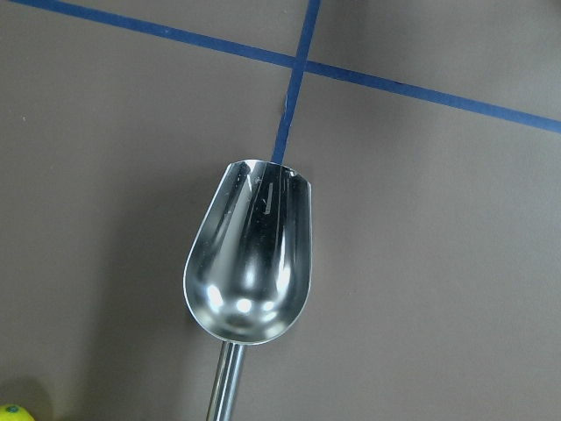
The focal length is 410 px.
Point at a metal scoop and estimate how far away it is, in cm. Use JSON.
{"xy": [248, 267], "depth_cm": 31.6}
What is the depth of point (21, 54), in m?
0.347
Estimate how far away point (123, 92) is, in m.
0.349
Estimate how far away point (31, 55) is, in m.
0.347
